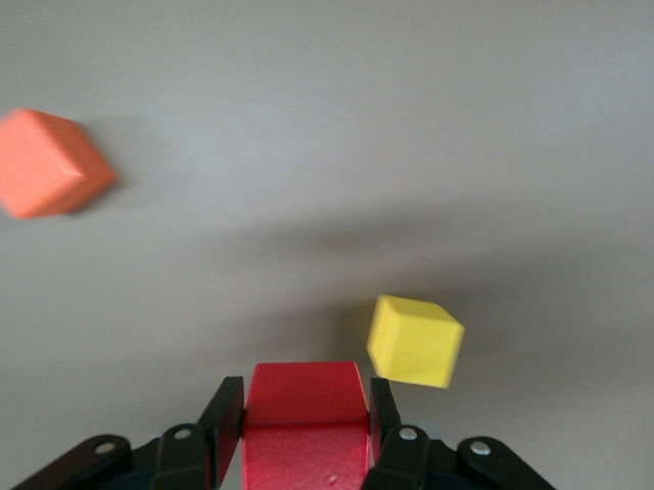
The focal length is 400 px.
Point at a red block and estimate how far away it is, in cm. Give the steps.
Position in the image: (53, 170)
Opposite edges: (58, 117), (58, 212)
Size in pixels = 212 - 117 = 95 px
Actual size: about 6.1 cm
Depth = focal length * actual size / size in pixels = 400 * 6.1 / 95 = 25.7 cm
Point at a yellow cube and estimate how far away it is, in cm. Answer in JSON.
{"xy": [414, 341], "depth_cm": 27.6}
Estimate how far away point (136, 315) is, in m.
0.308
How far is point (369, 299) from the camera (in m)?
0.322
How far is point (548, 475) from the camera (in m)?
0.366
